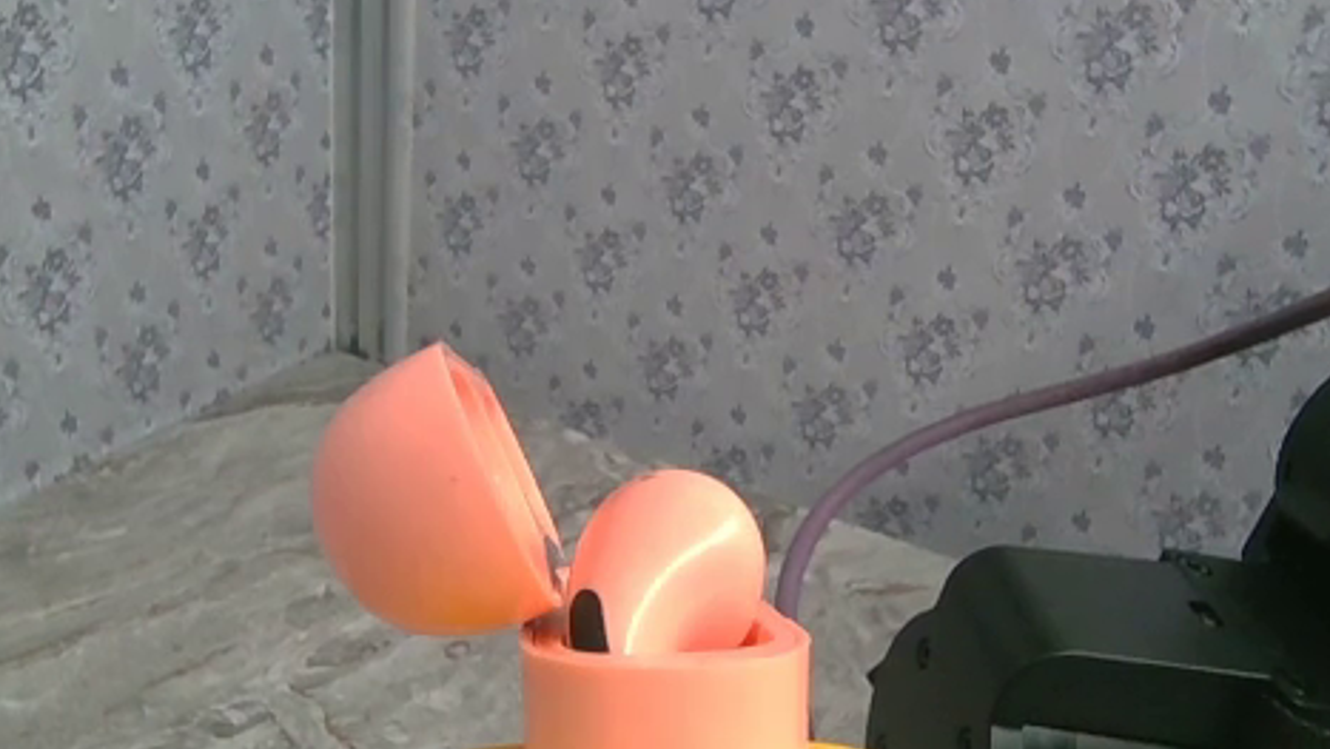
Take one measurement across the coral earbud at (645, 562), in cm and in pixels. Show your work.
True span ~ 1.5 cm
Opposite edges: (573, 562), (764, 562)
Span in the image = 764 - 573 = 191 px
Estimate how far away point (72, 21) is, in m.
0.578
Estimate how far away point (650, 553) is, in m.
0.079
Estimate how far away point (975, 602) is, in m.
0.210
